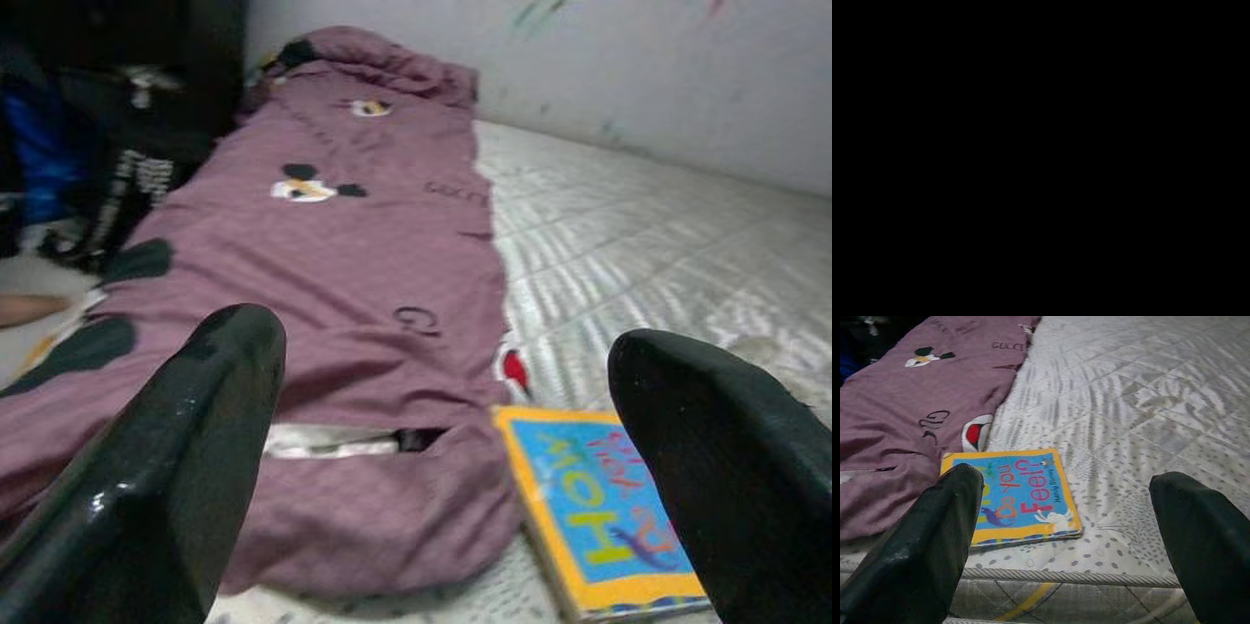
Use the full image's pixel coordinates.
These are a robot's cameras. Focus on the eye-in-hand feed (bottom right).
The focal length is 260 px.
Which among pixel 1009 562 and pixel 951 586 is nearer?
pixel 951 586

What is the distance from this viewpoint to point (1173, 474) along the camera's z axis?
0.094 metres

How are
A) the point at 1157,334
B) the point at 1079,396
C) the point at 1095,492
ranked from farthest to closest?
the point at 1157,334 → the point at 1079,396 → the point at 1095,492

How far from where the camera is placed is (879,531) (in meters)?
0.319

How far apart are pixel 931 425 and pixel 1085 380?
15.02 inches

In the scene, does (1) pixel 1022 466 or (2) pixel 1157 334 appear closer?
(1) pixel 1022 466

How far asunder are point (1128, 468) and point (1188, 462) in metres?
0.103

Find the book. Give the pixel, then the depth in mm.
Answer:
(1016, 495), 374 mm

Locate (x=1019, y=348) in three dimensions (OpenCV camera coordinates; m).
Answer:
(-0.080, -0.351, 0.773)

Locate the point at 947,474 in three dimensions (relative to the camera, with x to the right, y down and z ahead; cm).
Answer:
(-3.3, 0.3, 8.6)

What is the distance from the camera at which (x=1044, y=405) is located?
1.878ft

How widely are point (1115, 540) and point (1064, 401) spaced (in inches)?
13.84

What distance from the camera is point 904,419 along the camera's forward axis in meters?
0.494

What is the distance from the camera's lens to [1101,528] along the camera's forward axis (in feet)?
1.132

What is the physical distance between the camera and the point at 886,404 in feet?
1.756

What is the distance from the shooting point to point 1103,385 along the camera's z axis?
2.068ft

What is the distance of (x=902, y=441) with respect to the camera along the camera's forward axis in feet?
1.284

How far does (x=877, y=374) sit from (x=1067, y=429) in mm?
532
